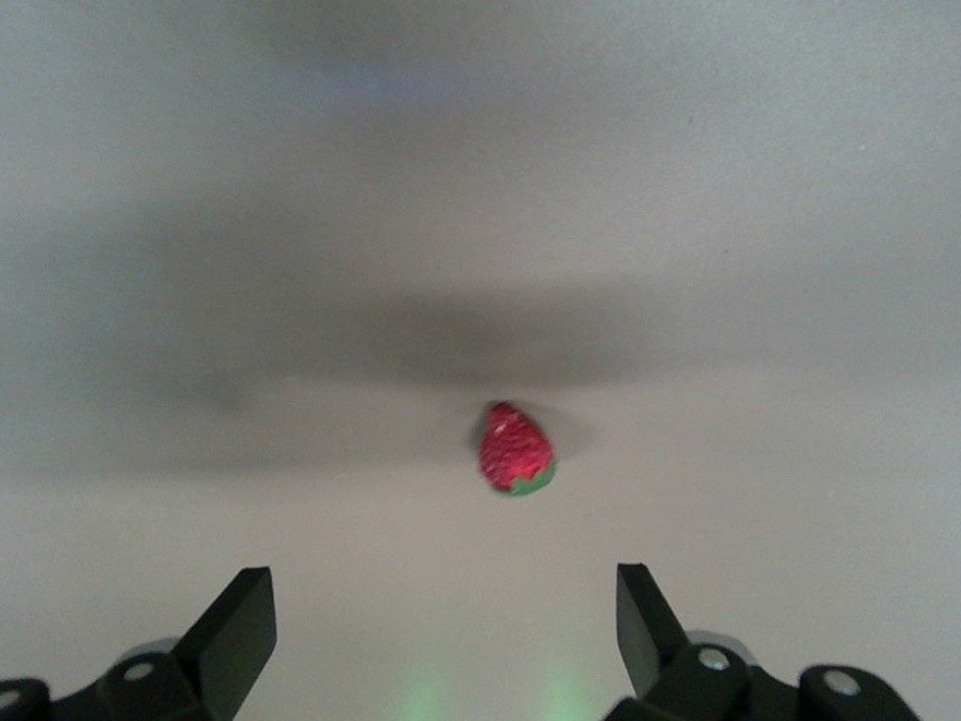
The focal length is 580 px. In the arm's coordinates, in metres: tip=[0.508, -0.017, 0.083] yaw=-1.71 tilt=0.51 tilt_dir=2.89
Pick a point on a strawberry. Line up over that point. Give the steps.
Strawberry: at (518, 464)
Where the gripper would land: (469, 380)
Error right in the image ≈ 0.021 m
Error up in the image ≈ -0.025 m
Image right, in the arm's axes = (cos(yaw), sin(yaw)) = (cos(-1.71), sin(-1.71)) = (-0.139, -0.990)
Image up, in the arm's axes = (-sin(yaw), cos(yaw)) = (0.990, -0.139)
Move = error right * image right + error up * image up = 0.021 * (-0.139, -0.990) + (-0.025) * (0.990, -0.139) = (-0.028, -0.017) m
Target = tip + move = (0.508, -0.017) + (-0.028, -0.017) = (0.480, -0.034) m
Distance to move = sqrt((-0.028)^2 + (-0.017)^2) = 0.033 m
Already lined up (within 0.02 m)? 0.033 >= 0.02, so no
